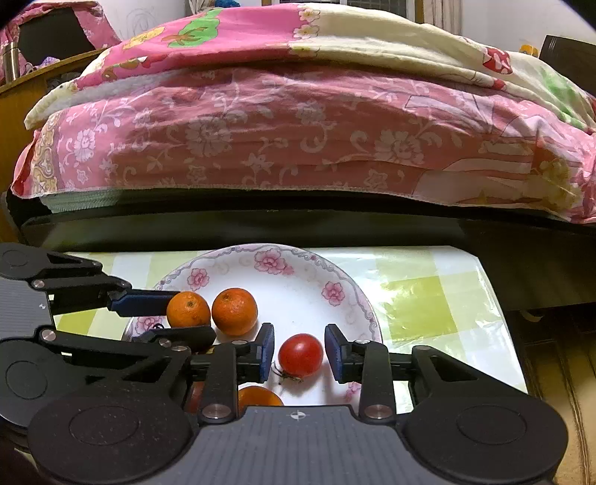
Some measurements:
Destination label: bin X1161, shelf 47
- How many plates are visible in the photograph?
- One
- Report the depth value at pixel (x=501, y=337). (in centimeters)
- 17.2 centimeters
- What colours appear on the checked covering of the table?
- Green and white
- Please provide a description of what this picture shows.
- A black gripper reaches towards a floral plate holding a red tomato and small orange fruits on a checked table covering, with a bed draped in pink patterned fabric behind it.
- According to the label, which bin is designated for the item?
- X1161
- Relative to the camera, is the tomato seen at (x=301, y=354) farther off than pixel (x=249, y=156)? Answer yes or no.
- no
